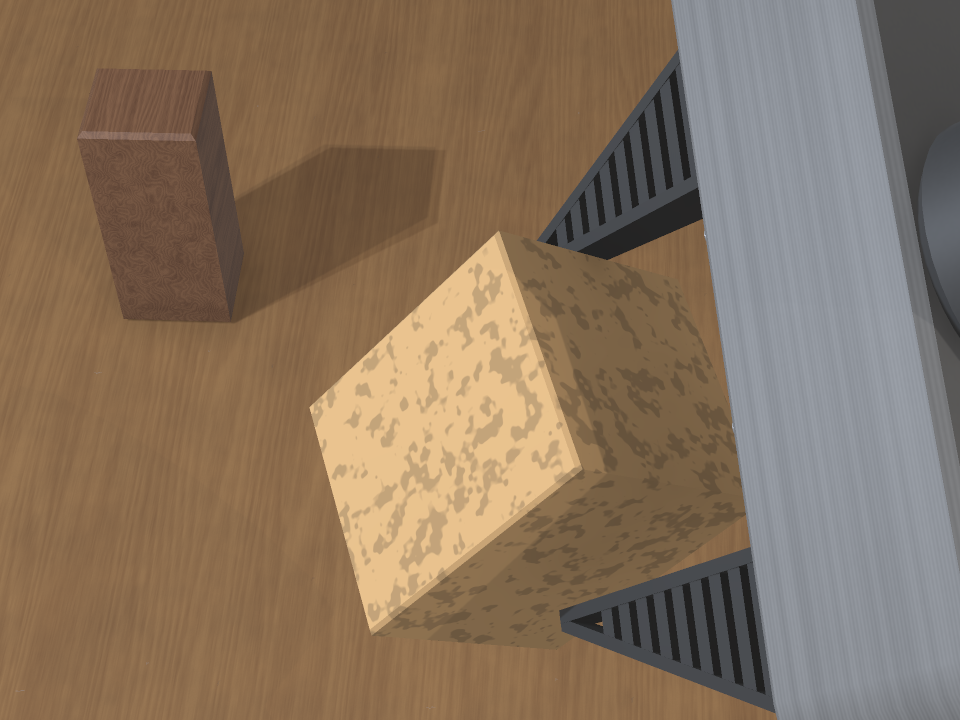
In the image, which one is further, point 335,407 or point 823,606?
point 335,407

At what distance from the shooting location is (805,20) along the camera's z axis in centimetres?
30.6

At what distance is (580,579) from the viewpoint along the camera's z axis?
365mm

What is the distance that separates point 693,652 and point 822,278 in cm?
7.3

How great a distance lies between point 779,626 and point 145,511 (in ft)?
4.019

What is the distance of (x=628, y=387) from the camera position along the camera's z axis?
0.349 meters

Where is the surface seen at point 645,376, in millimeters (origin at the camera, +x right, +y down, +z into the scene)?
(31, 3, 355)

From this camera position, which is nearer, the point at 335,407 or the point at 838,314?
the point at 838,314

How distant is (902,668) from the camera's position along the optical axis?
0.896 feet

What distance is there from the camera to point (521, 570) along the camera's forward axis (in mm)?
353

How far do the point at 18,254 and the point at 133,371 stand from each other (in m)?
0.178

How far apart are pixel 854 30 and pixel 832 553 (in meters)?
0.082

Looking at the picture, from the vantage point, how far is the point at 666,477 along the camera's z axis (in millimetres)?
340

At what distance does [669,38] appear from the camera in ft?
5.955

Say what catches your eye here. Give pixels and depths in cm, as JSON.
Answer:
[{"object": "box", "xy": [527, 447], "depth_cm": 33.5}]

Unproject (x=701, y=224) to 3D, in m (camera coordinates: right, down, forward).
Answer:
(0.193, -0.118, 1.656)

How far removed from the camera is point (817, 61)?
30.3cm

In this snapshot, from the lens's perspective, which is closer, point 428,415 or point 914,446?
point 914,446
